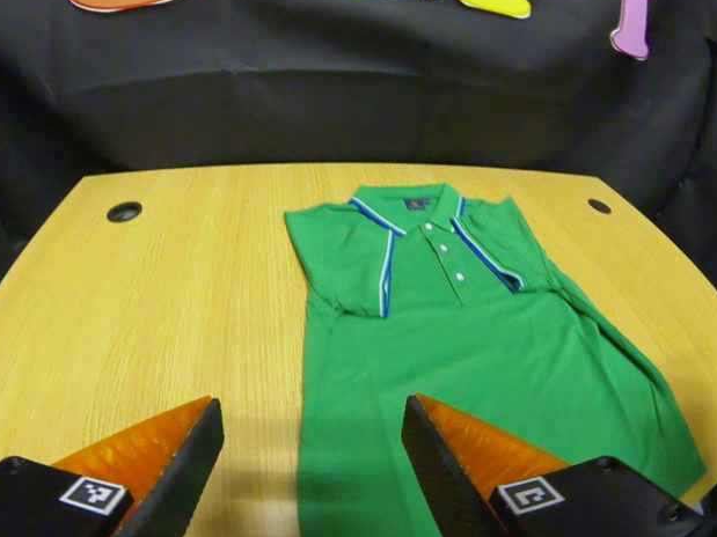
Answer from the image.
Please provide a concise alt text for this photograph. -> A robotic gripper is positioned before a garment on a table with a dark backdrop behind it.
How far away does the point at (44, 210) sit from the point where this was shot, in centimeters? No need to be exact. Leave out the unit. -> 51
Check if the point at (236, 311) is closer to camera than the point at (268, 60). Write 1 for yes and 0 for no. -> 1
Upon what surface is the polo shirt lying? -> On the light wooden tabletop.
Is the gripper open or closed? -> It is open.
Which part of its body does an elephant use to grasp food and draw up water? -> An elephant uses its trunk to grasp food and draw up water.
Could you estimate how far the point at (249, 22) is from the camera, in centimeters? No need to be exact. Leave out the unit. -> 40
